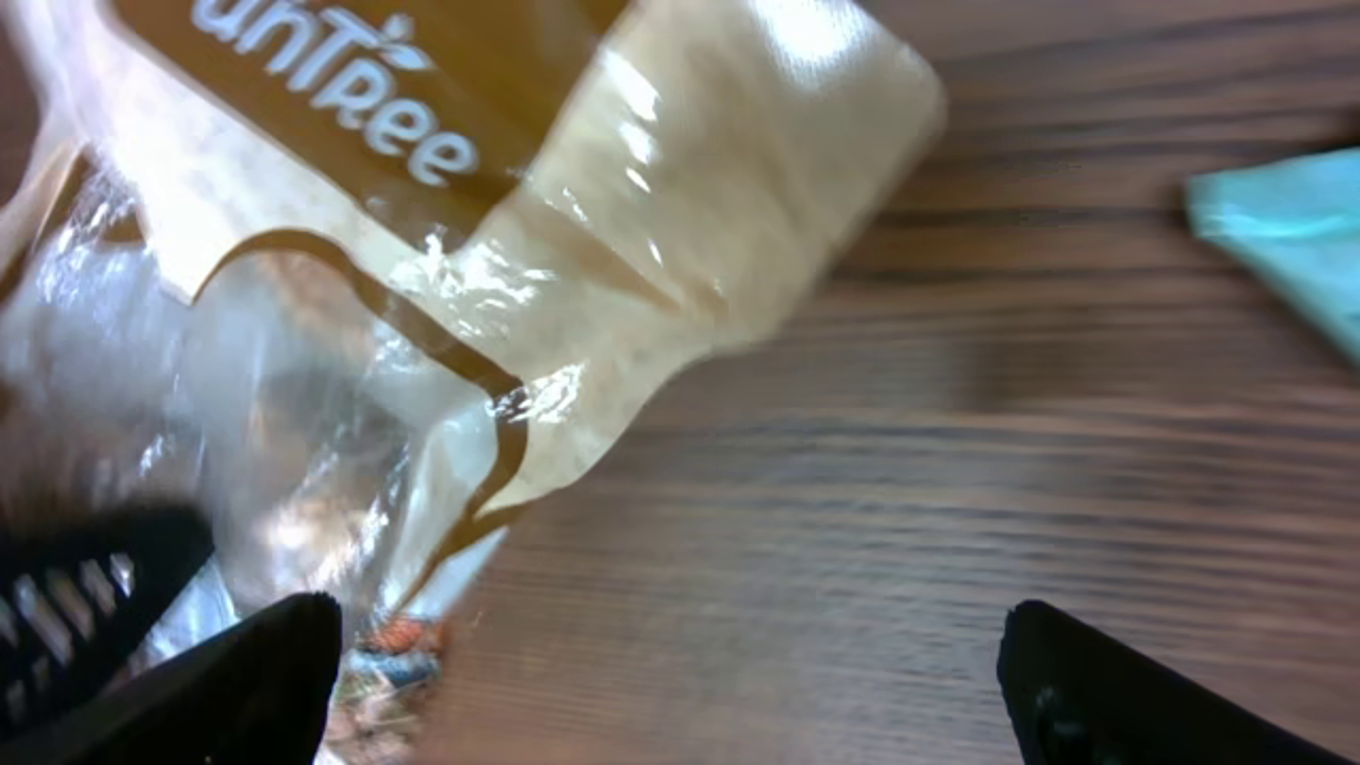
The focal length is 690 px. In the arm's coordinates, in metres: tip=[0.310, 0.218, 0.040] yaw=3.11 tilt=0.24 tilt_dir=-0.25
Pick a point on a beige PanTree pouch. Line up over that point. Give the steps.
Beige PanTree pouch: at (394, 222)
Going straight down, the gripper lands at: (731, 469)
Offset right in the image ≈ -0.068 m
Offset up in the image ≈ 0.046 m
Image right, in the arm's axes = (cos(yaw), sin(yaw)) = (cos(3.11), sin(3.11)) = (-1.000, 0.032)
Image up, in the arm's axes = (-sin(yaw), cos(yaw)) = (-0.032, -1.000)
Move = offset right × image right + offset up × image up = -0.068 × (-1.000, 0.032) + 0.046 × (-0.032, -1.000) = (0.067, -0.048) m
Goal = tip + move = (0.310, 0.218) + (0.067, -0.048) = (0.377, 0.170) m
Length of the move = √(0.067² + (-0.048)²) = 0.082 m
Lined up to begin with (within 0.02 m)? 0.082 ≥ 0.02, so no
